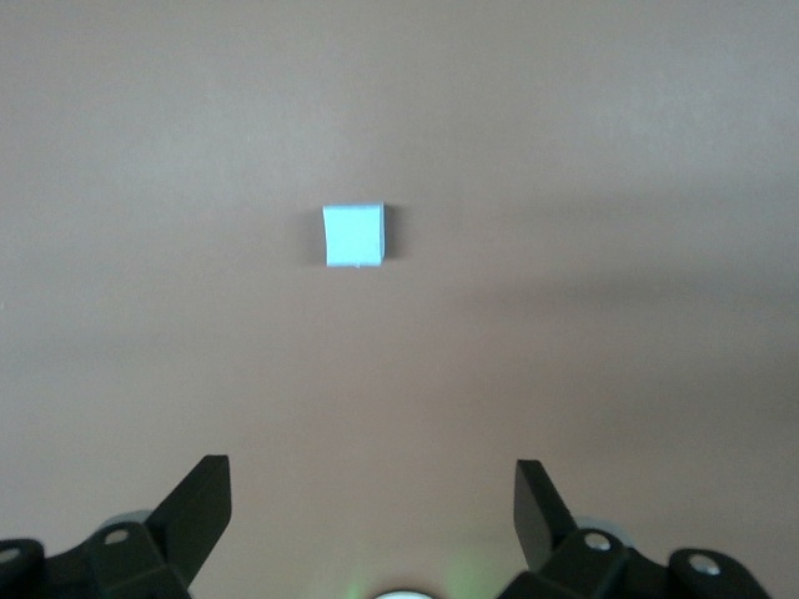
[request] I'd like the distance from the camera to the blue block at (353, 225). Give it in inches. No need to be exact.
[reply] The distance between the camera and the blue block at (353, 225) comes out to 20 in.
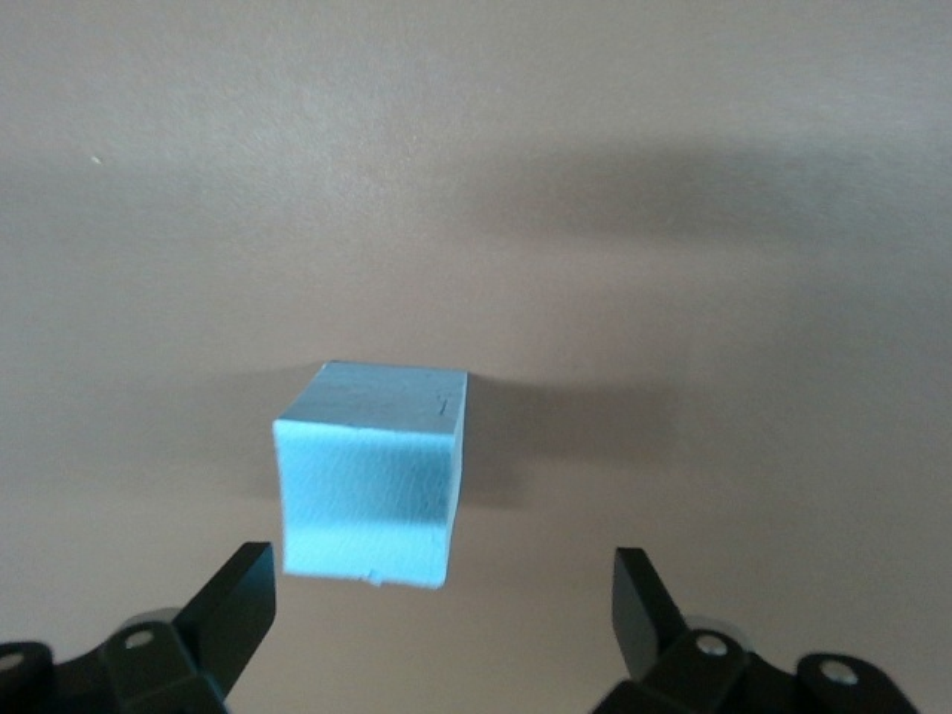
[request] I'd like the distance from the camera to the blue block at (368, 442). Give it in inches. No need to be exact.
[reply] The distance between the camera and the blue block at (368, 442) comes out to 7 in.
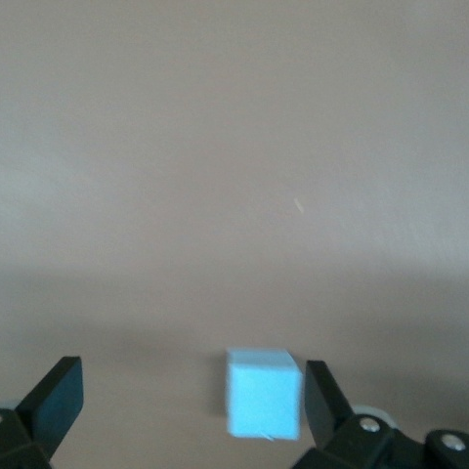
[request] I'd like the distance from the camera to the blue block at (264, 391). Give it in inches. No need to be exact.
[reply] The distance between the camera and the blue block at (264, 391) comes out to 13 in.
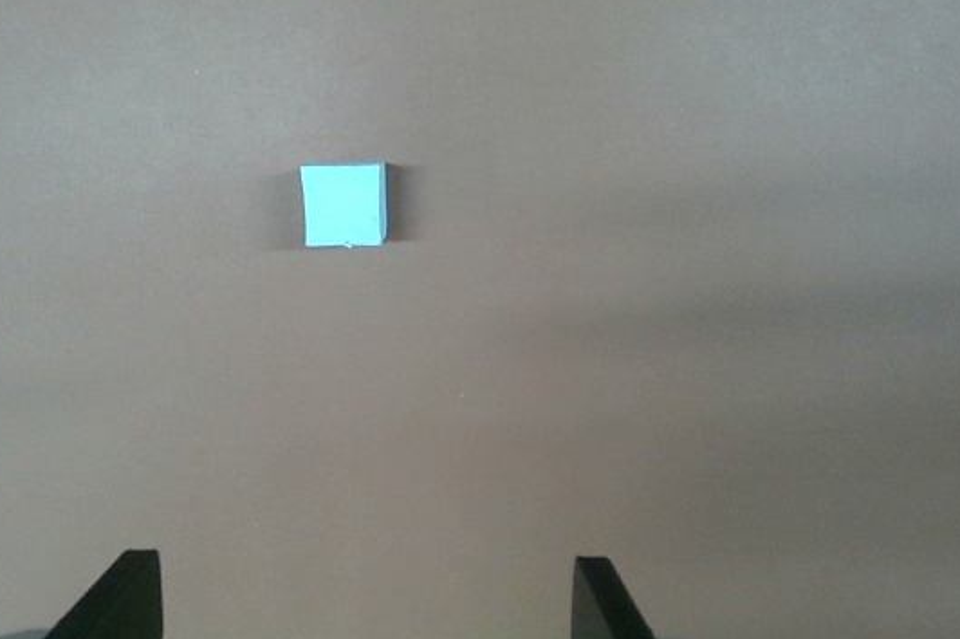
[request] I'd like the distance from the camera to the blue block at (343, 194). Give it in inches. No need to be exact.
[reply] The distance between the camera and the blue block at (343, 194) comes out to 20 in.
